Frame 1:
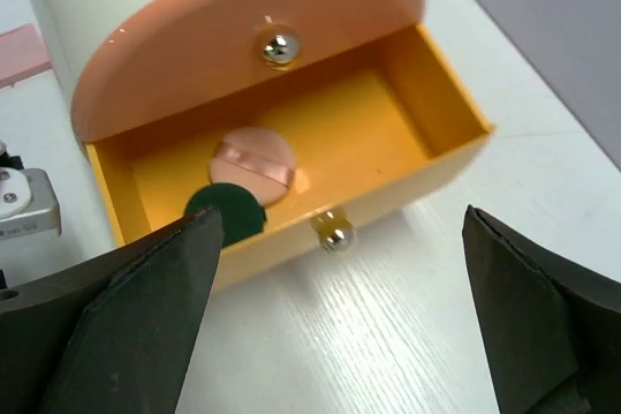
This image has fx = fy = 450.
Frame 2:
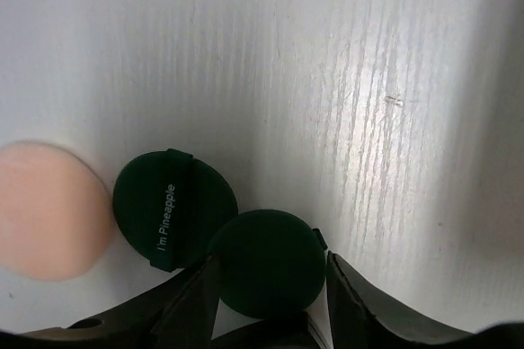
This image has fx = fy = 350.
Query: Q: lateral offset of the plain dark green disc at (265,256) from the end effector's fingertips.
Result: From here, 0.003m to the left.
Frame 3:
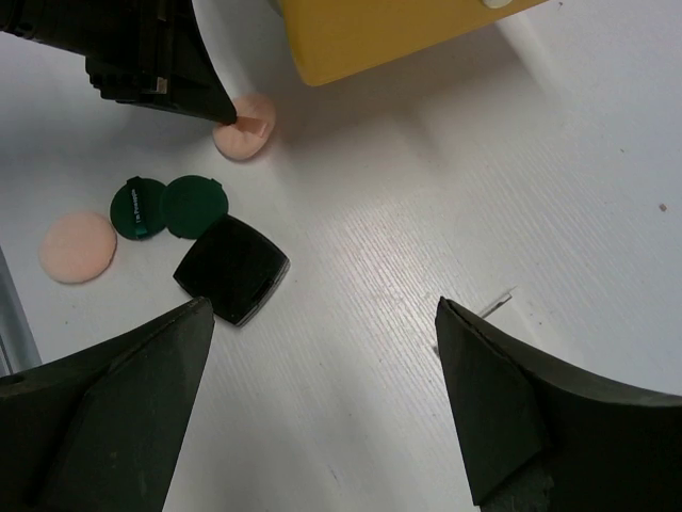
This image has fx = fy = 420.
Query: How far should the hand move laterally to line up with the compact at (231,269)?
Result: Estimate: 0.074m to the left.
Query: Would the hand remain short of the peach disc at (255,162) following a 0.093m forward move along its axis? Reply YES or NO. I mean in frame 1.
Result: YES
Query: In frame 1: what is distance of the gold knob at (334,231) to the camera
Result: I'd estimate 0.271m.
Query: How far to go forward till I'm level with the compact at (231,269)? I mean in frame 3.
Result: I'd say 0.107m.
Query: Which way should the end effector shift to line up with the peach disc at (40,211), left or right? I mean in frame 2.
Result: Left for the peach disc at (40,211).
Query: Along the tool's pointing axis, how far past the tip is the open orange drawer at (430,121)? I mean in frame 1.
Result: Roughly 0.155m ahead of the tips.
